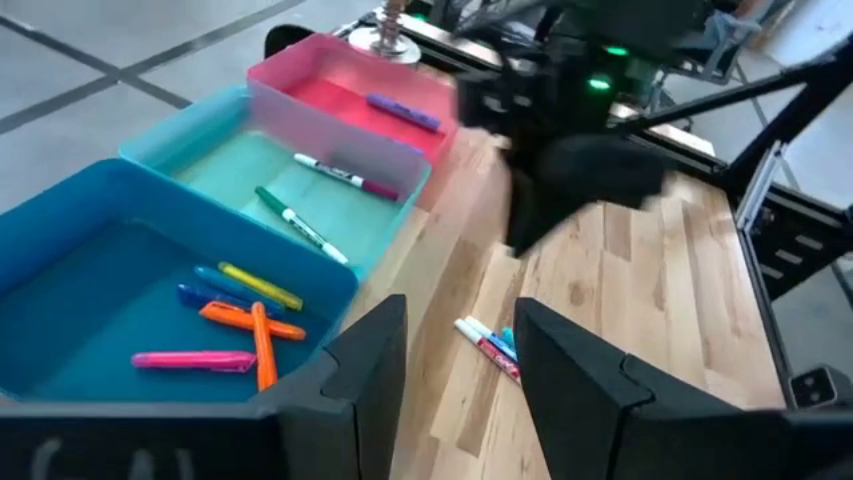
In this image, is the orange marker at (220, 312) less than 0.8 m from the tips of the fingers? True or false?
True
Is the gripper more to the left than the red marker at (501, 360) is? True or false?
True
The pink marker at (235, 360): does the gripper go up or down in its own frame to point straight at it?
Down
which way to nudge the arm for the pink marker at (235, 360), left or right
Left
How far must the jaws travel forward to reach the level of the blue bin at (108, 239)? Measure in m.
Approx. 0.272 m
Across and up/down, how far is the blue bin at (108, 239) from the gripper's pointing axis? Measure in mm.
Left 305 mm; down 75 mm
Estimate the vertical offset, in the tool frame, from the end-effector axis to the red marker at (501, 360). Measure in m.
Down 0.188 m
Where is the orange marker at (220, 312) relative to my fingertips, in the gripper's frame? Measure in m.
Left 0.186 m; down 0.123 m; forward 0.223 m
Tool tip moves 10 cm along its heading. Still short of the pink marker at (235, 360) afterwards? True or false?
True
